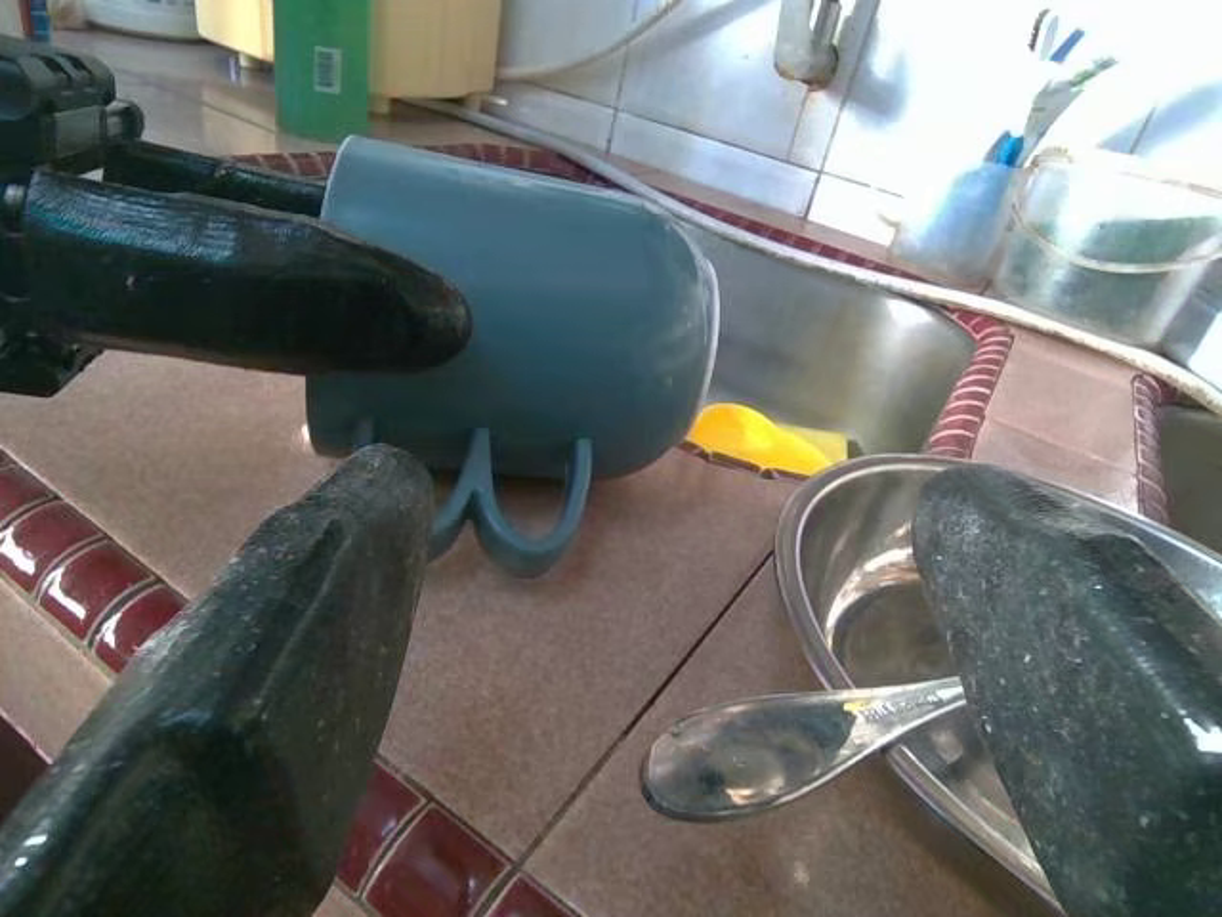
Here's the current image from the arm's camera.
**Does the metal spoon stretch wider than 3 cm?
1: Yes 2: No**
2: No

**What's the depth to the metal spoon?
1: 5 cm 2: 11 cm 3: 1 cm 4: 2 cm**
2: 11 cm

